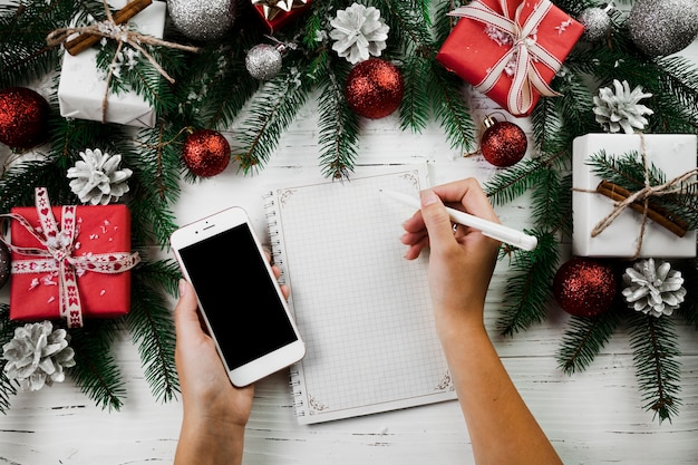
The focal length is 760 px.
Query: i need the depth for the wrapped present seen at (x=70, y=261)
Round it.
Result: 25 in.
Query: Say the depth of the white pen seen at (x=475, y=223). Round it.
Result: 23 in.
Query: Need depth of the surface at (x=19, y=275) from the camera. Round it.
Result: 25 in.
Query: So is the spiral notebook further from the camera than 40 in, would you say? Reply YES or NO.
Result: NO.
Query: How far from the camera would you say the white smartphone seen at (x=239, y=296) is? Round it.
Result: 25 in.
